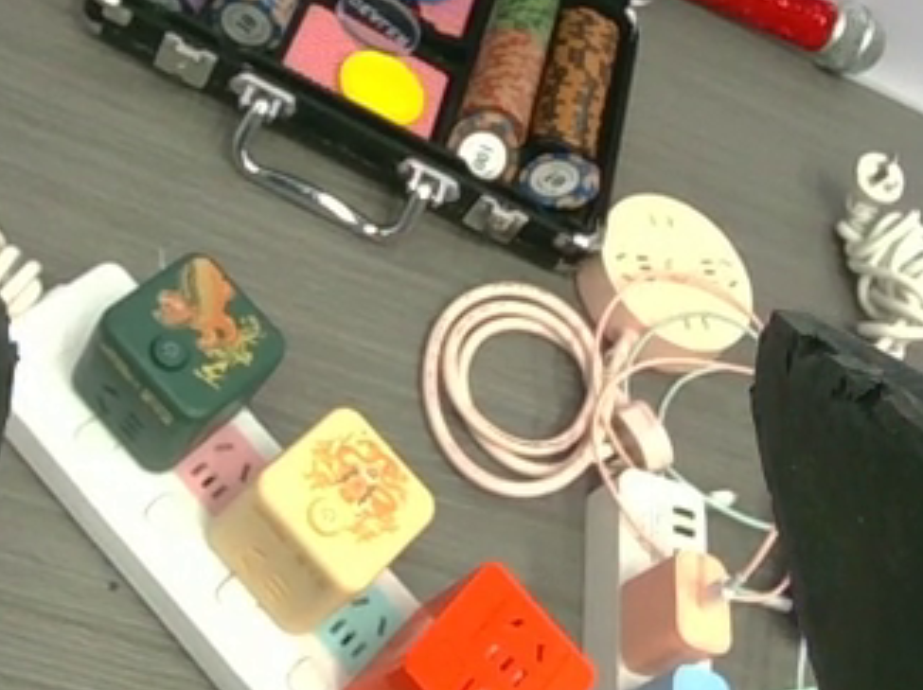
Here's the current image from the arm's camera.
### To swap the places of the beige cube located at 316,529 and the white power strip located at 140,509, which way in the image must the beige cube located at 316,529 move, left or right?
left

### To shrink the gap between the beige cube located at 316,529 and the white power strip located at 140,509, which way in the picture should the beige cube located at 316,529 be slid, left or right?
left

